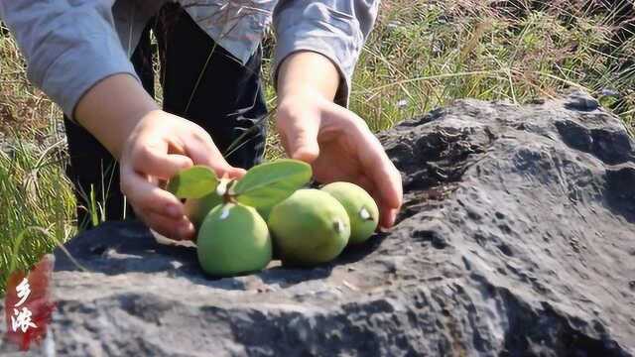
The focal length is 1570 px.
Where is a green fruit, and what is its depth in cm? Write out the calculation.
Location: (310, 227)
Edge pixels: (269, 226), (349, 228)
Apparent size = √((349 - 269)² + (228 - 226)²) = 80 px
True size ≈ 6.9 cm
Depth = focal length × true size / apparent size = 1570 × 6.9 / 80 = 135.4 cm
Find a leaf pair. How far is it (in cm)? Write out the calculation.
Location: (249, 185)
Edge pixels: (168, 186), (310, 178)
Apparent size = √((310 - 168)² + (186 - 178)²) = 142 px
True size ≈ 12.2 cm
Depth = focal length × true size / apparent size = 1570 × 12.2 / 142 = 134.9 cm
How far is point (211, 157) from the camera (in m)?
1.422
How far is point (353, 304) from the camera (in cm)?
129.2
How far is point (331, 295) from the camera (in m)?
1.306
